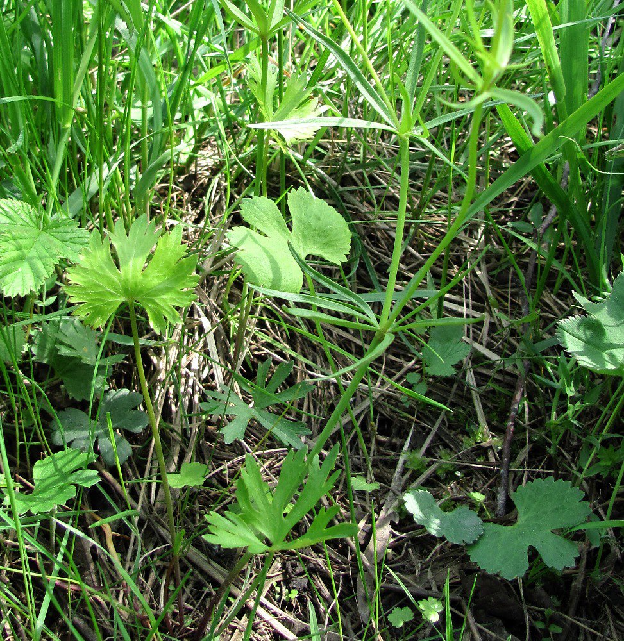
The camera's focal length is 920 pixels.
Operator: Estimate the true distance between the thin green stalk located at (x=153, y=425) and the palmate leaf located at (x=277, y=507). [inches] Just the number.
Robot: 2.5
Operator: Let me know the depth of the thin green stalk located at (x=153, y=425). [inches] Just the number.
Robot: 14.1
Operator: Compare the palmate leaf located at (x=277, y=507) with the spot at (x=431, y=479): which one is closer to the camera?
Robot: palmate leaf located at (x=277, y=507)
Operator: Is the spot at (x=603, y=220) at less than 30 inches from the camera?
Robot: yes
